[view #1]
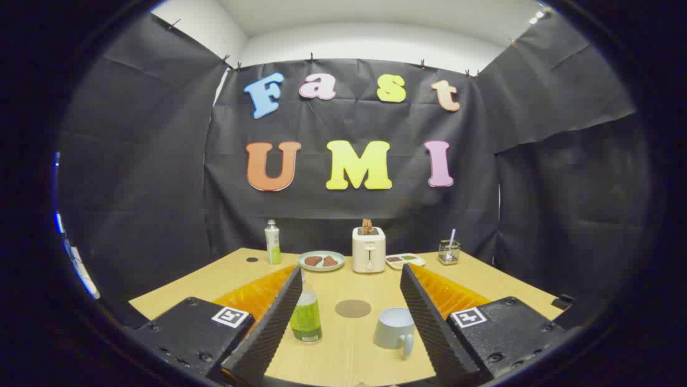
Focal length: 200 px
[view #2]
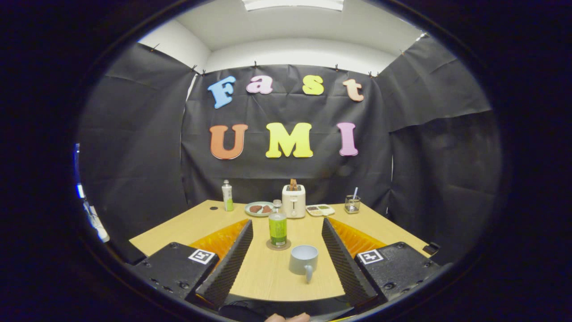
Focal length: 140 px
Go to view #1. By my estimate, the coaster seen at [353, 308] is 44 centimetres from the camera.
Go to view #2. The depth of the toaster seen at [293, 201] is 71 centimetres.
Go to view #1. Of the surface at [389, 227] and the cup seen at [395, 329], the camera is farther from the surface at [389, 227].
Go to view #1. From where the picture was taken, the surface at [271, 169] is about 104 centimetres away.
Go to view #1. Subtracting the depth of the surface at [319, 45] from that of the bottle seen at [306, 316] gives -87 centimetres.
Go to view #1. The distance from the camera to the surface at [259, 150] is 104 centimetres.
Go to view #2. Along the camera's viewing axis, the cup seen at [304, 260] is 27 centimetres out.
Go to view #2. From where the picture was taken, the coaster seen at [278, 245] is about 44 centimetres away.
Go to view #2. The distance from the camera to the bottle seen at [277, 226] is 43 centimetres.
